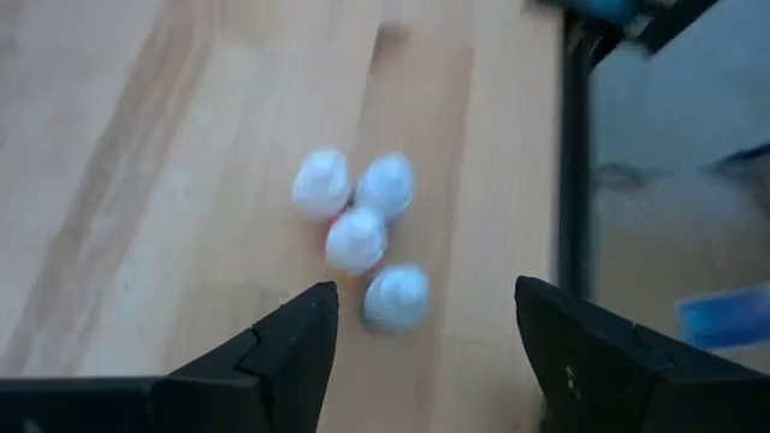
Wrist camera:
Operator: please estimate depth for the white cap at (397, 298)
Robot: 10.2 cm.
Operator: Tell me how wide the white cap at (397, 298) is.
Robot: 1.8 cm.
